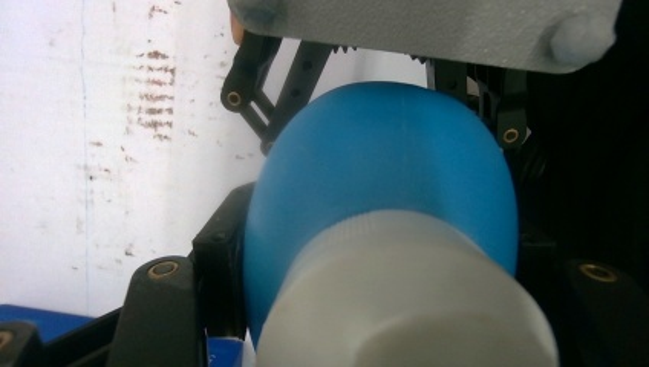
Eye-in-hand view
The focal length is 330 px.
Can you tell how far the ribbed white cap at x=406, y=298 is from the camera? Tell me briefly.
The camera sees the ribbed white cap at x=406, y=298 at a depth of 0.051 m.
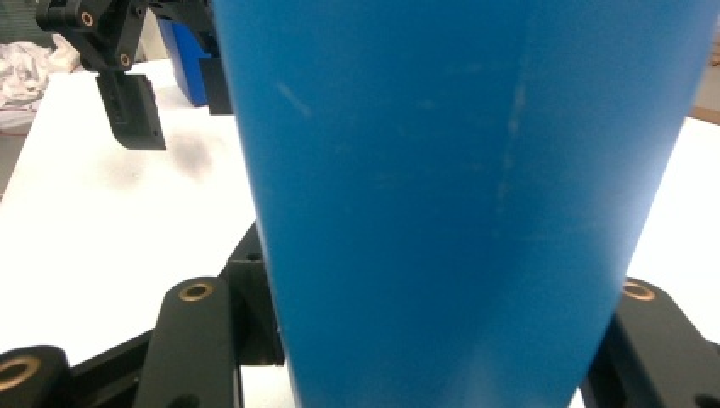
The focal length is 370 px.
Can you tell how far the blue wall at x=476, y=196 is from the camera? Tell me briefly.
The camera sees the blue wall at x=476, y=196 at a depth of 0.042 m.
